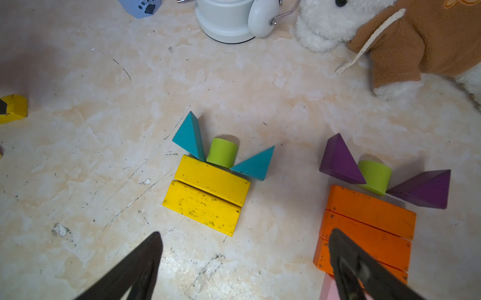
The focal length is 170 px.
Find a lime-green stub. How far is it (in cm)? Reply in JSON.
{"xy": [222, 151], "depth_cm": 20.7}
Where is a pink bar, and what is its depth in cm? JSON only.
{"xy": [328, 288], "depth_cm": 17.8}
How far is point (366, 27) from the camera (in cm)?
20.1
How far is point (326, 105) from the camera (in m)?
0.23
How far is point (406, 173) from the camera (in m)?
0.21
